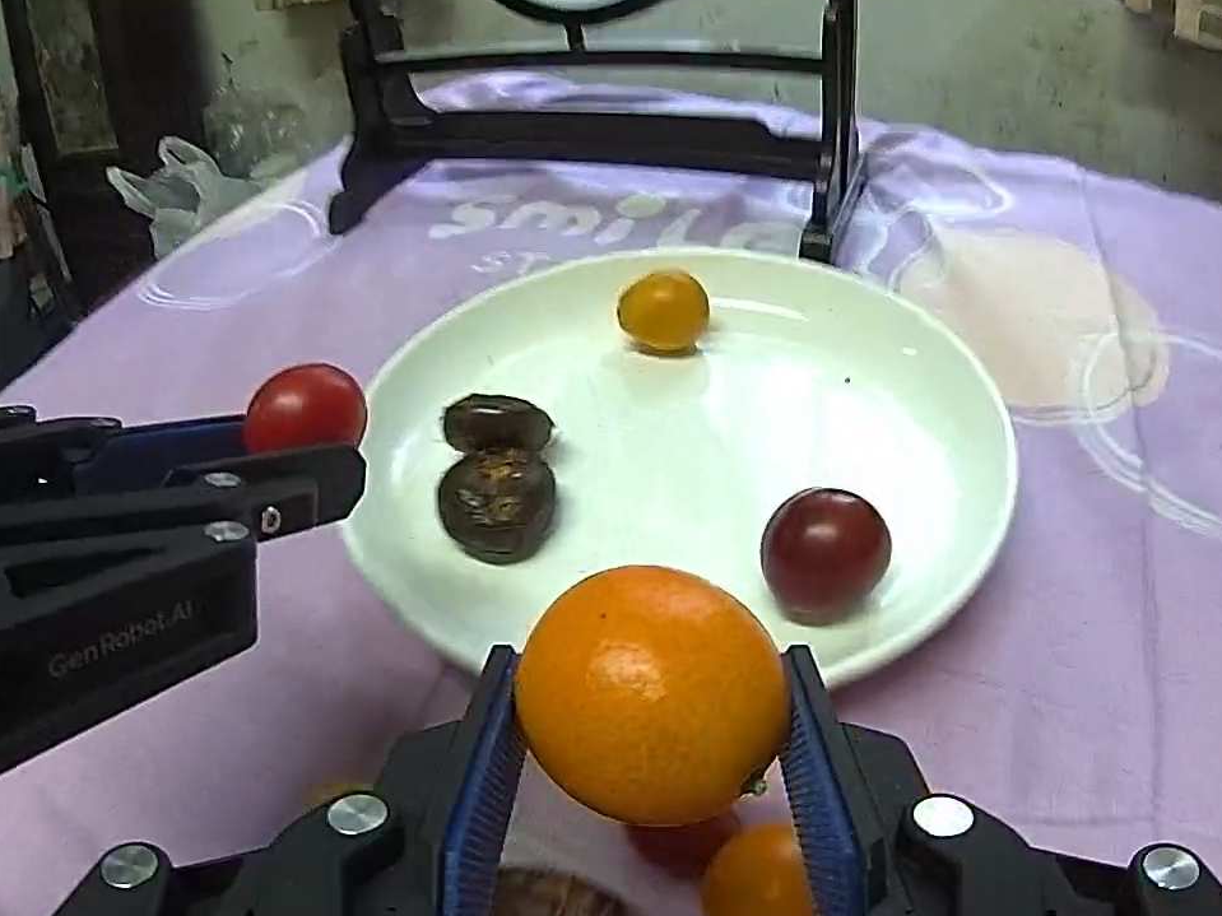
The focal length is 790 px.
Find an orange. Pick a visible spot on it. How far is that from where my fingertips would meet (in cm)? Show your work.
Where the fingertips would meet: at (659, 685), depth ≈ 12.9 cm
Orange: at (651, 694), depth ≈ 9.8 cm
Ahead = object depth - fingertip depth = 9.8 - 12.9 = -3.1 cm
Right of the fingertips ≈ -0.1 cm
Down from the fingertips ≈ -0.7 cm
Straight-line distance = √(ahead² + right² + down²) = √((-3.1)² + (-0.1)² + (-0.7)²) = 3.2 cm
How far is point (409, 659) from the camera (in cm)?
25.5
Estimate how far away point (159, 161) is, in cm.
126.8
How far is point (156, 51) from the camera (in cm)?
116.0
